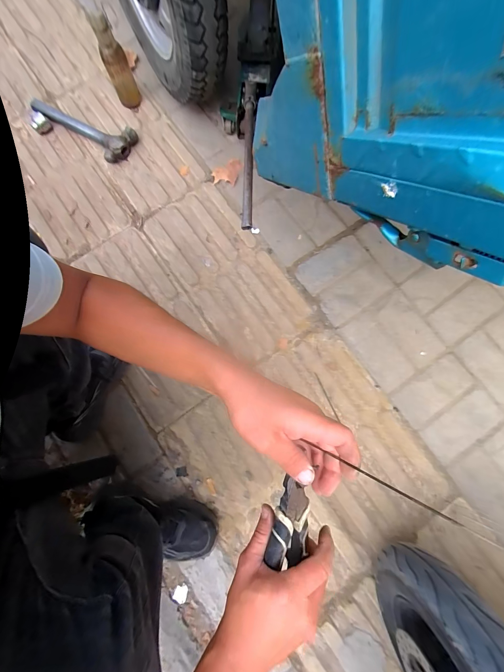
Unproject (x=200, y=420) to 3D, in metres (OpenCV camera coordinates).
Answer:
(-0.120, 0.199, 0.638)

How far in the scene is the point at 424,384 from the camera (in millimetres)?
642

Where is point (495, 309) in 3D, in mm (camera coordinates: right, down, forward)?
(603, -66, 674)

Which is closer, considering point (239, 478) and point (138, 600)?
point (138, 600)

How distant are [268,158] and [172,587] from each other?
84.1cm

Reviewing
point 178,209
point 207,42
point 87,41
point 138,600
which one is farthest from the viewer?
point 87,41

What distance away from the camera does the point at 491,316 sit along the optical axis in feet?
2.20

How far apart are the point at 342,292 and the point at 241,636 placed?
0.62 metres

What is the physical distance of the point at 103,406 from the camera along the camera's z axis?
644 millimetres

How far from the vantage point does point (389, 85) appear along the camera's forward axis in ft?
0.74

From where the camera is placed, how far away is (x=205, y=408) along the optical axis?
0.64 metres

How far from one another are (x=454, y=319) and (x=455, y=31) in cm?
63.9

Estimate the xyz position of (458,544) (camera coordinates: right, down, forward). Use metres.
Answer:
(0.442, 0.447, 0.583)

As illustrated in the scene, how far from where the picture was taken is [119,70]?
2.295 feet

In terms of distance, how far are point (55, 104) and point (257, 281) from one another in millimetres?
819

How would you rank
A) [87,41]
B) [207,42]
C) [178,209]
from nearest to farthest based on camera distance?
[207,42] → [178,209] → [87,41]

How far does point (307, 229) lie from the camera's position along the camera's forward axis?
0.71 m

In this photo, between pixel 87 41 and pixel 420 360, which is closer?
pixel 420 360

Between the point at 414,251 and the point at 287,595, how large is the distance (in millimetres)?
354

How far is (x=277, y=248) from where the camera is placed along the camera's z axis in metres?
0.72

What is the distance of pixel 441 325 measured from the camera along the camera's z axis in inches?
26.40

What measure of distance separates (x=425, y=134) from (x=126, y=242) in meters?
0.69

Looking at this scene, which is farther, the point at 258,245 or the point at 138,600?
the point at 258,245
